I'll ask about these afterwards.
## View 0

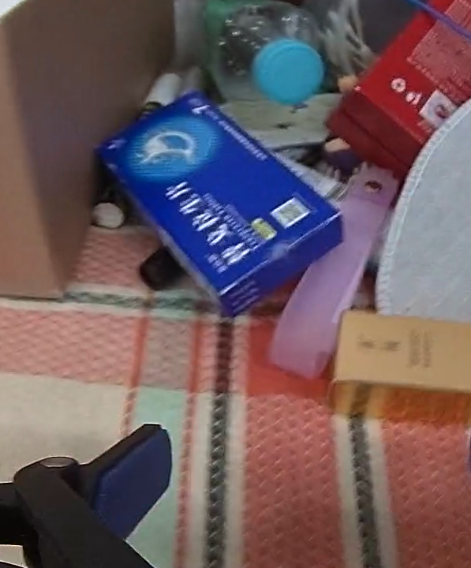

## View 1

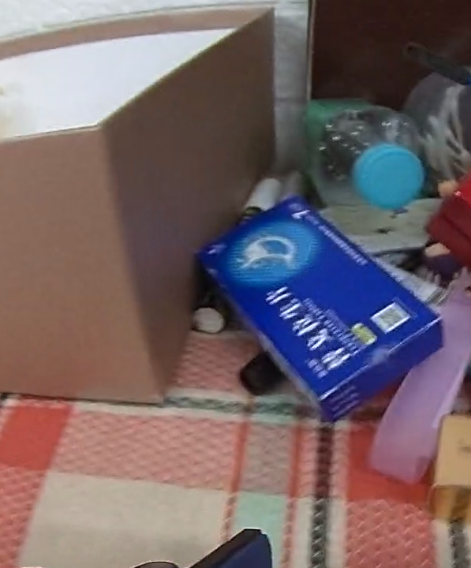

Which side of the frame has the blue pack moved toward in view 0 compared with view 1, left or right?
left
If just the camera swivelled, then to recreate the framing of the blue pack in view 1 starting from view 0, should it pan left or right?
left
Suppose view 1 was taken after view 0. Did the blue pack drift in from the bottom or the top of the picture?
the top
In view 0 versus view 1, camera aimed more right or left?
right
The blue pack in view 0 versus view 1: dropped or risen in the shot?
risen
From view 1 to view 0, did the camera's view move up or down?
down
